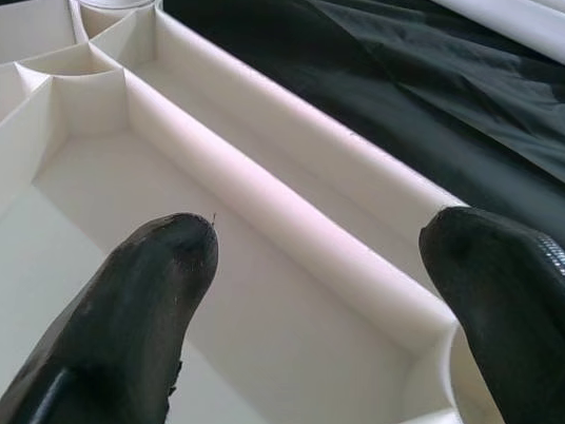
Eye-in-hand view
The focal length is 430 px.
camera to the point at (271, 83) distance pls around 21.8cm
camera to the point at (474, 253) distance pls around 7.9cm
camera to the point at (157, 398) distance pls around 7.3cm
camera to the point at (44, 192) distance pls around 19.3cm
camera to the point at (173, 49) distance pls around 24.1cm
